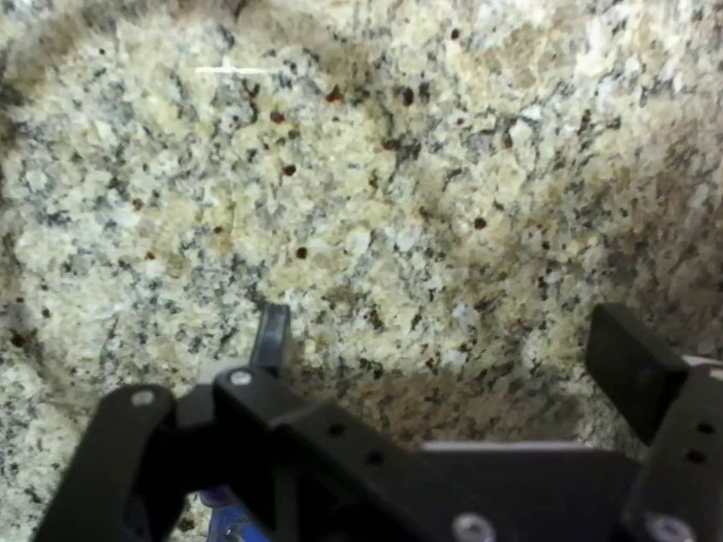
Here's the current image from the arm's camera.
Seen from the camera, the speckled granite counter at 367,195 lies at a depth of 22.0 cm.
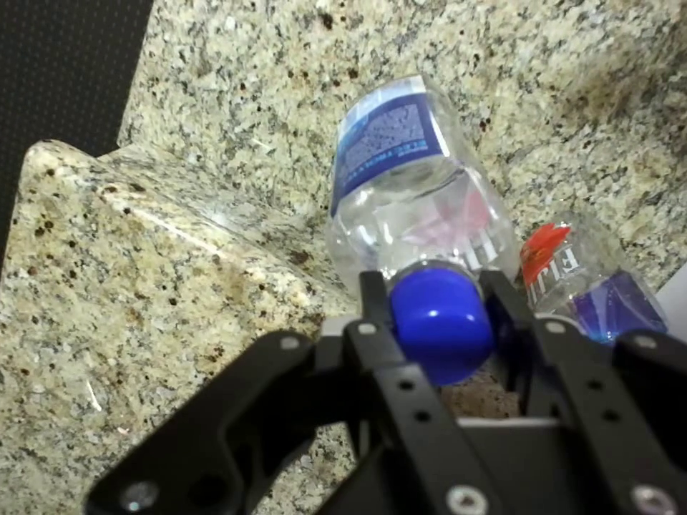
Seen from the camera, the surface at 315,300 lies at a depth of 35.5 cm.
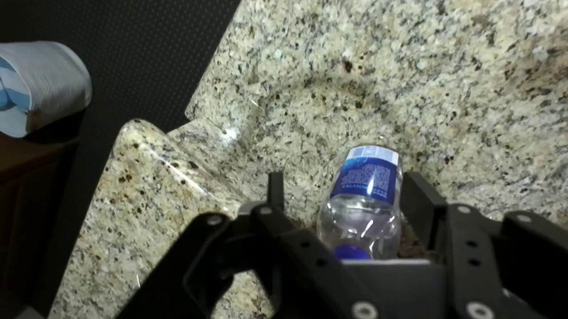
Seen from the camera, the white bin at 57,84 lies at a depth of 135.3 cm.
